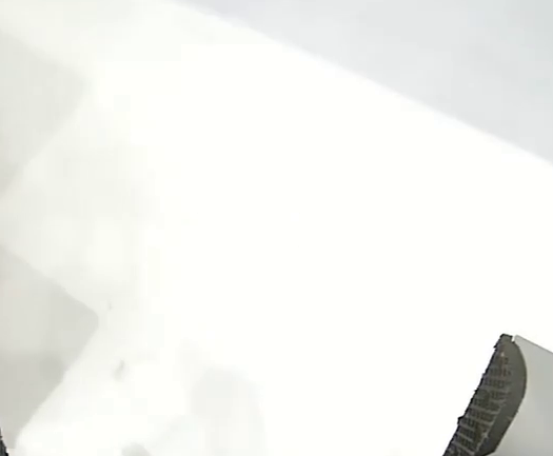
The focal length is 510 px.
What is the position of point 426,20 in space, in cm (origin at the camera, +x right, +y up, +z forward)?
(36.2, 51.2, 139.8)

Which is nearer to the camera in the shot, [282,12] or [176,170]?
[176,170]

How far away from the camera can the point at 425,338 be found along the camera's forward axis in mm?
264

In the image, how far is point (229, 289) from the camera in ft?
0.860

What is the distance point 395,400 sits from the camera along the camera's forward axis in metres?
0.244

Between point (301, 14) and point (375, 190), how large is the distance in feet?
3.739

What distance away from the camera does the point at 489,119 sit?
4.161ft

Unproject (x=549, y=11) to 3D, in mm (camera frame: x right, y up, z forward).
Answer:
(723, 578, 1501)

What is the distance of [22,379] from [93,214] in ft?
0.309

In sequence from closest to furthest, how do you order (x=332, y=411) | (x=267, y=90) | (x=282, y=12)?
(x=332, y=411) < (x=267, y=90) < (x=282, y=12)

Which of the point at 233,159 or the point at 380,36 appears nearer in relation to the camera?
the point at 233,159

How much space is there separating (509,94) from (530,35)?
0.770ft

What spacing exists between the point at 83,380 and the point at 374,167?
7.95 inches

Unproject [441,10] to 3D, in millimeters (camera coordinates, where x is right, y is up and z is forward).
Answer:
(410, 549, 1428)

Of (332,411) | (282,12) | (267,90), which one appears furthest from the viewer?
(282,12)

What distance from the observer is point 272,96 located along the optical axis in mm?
330

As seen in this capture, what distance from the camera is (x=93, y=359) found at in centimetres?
23.3

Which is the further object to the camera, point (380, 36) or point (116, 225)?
point (380, 36)

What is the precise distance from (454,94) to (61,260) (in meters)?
1.201

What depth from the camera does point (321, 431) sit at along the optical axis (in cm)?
23.1

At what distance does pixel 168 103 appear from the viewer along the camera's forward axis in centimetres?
31.7

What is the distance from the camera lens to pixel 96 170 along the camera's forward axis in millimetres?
286
